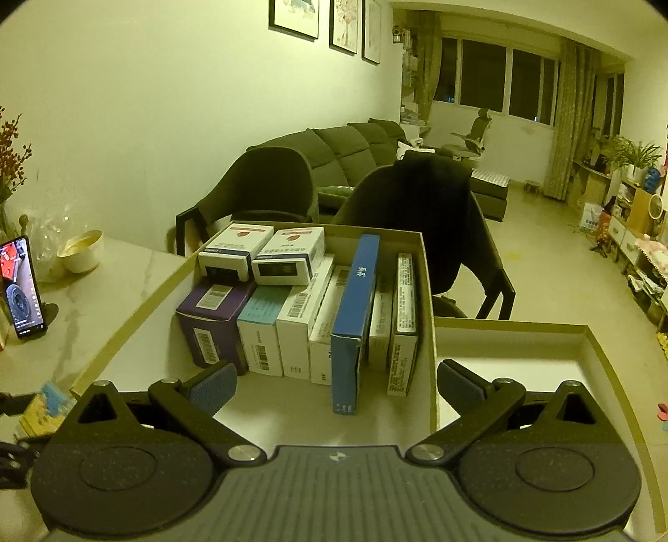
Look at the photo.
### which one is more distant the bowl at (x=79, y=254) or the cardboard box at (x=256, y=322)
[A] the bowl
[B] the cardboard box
[A] the bowl

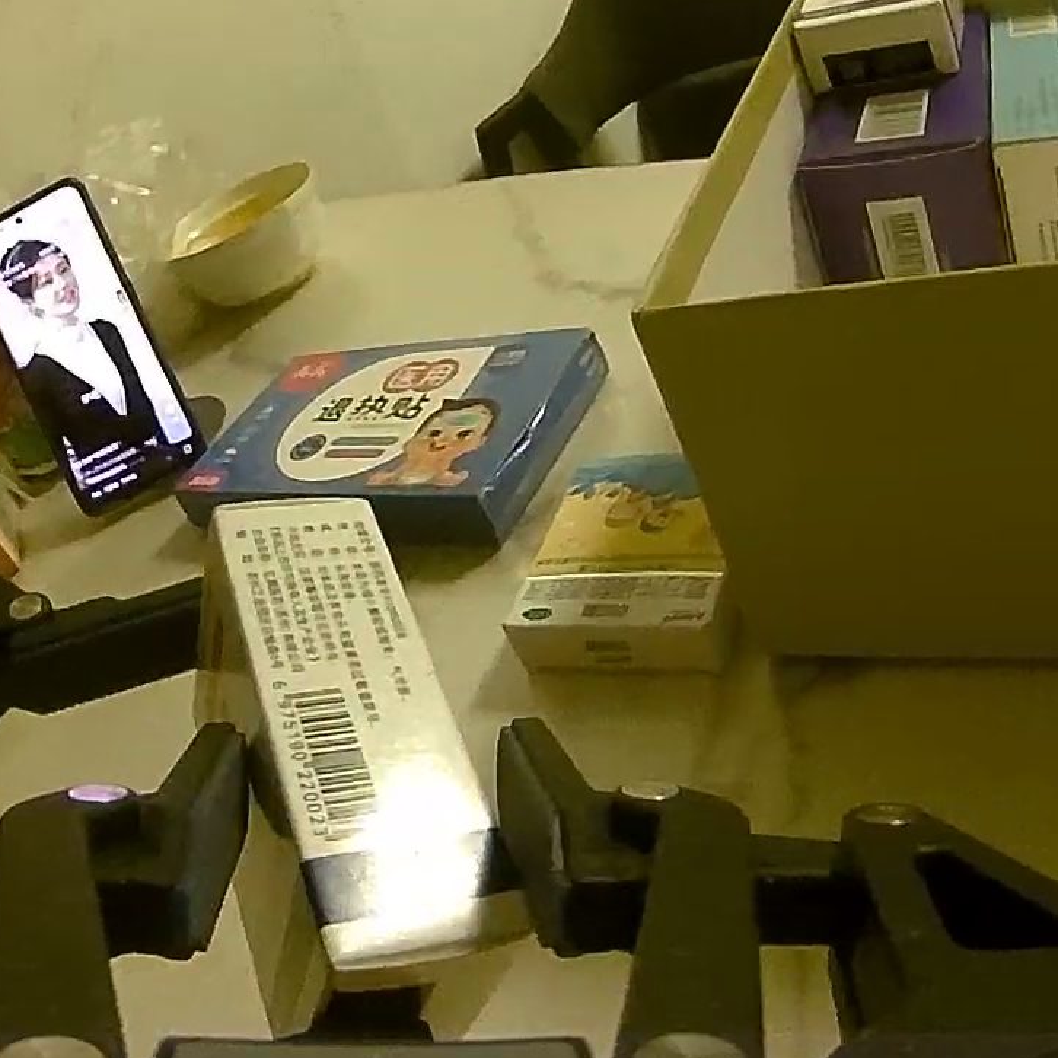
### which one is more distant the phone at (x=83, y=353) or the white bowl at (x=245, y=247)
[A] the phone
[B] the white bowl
[B] the white bowl

